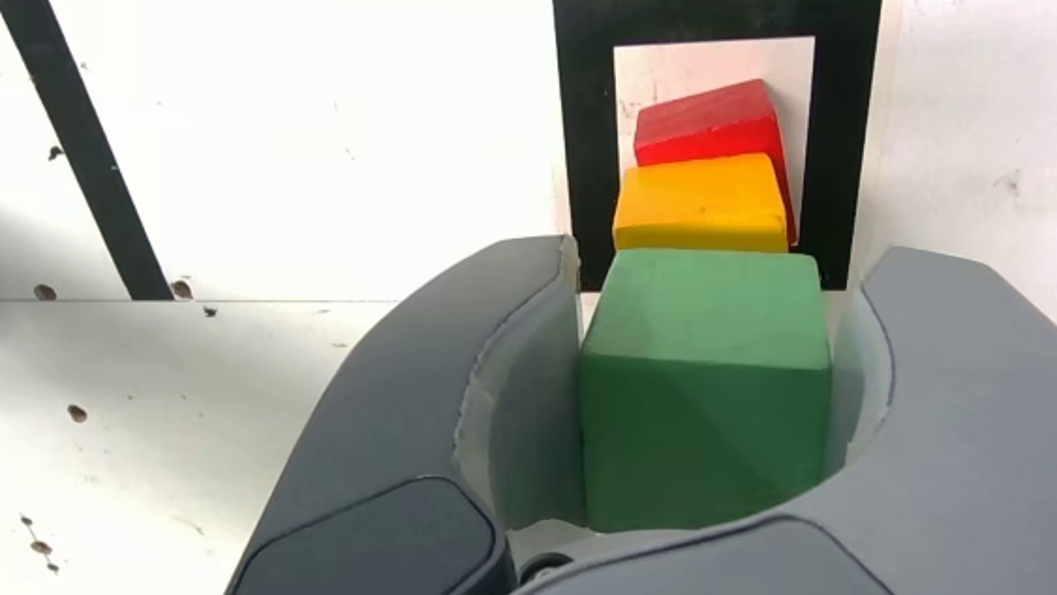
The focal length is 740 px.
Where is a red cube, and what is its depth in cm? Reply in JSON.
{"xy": [727, 121], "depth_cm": 19.9}
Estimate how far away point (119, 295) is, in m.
0.304
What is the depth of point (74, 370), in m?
0.330
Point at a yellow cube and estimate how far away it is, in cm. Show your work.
Pixel: (695, 205)
Endpoints: (618, 203), (781, 203)
Size in the image = 781 - 618 = 163 px
Real size: about 4.0 cm
Distance = focal length * real size / size in the image = 740 * 4.0 / 163 = 18.2 cm
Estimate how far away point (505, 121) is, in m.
0.246
